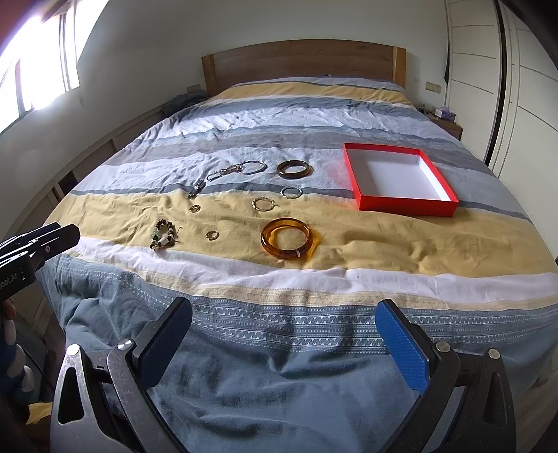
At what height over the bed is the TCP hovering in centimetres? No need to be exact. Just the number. 11
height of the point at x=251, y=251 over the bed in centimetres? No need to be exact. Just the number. 0
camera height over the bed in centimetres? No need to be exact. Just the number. 23
